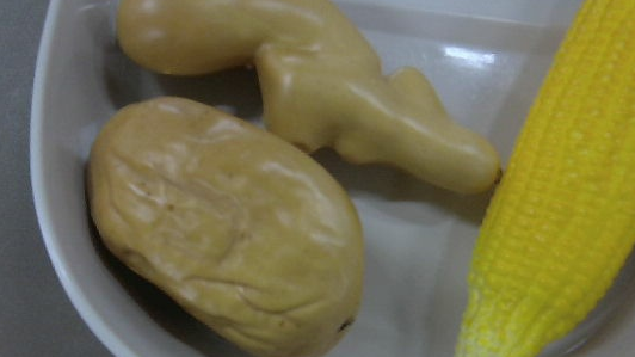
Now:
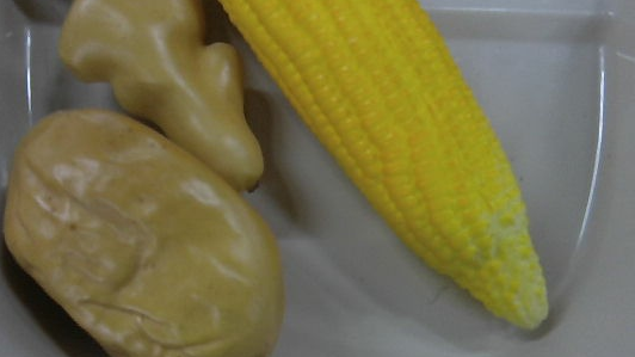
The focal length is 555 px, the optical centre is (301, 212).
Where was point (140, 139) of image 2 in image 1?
moved
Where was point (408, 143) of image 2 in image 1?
moved
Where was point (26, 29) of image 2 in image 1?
out of view
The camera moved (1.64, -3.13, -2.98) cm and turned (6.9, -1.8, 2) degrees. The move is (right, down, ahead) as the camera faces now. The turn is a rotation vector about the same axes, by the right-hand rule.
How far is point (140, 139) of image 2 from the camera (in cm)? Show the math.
Same point in image 1: it moved, so can't triangulate
Depth ≈ 15.4 cm
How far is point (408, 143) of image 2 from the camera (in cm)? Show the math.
Same point in image 1: it moved, so can't triangulate
Depth ≈ 17.4 cm
